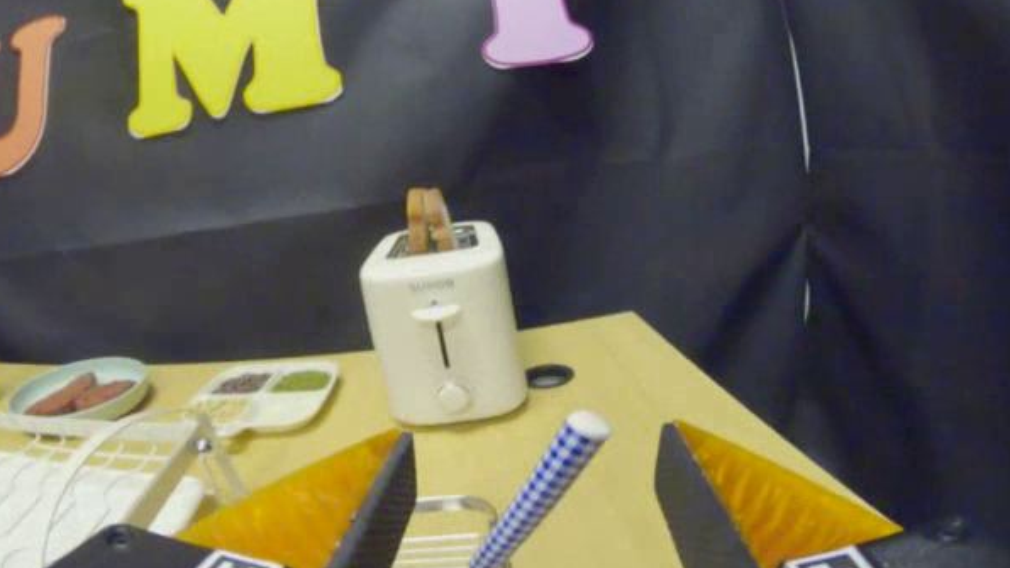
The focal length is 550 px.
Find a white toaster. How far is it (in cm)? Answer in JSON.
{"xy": [436, 292], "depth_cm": 41.7}
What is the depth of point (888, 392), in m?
0.653
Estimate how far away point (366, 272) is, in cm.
42.7
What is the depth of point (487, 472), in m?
0.363
